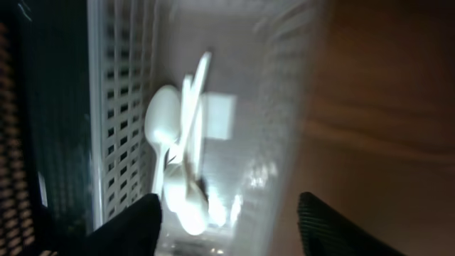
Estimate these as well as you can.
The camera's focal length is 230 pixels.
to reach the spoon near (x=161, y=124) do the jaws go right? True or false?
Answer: False
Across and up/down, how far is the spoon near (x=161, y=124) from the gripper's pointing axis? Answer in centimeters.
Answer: 6.3cm to the left, 2.1cm down.
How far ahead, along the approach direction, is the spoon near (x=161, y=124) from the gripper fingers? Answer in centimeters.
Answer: About 13.5cm.
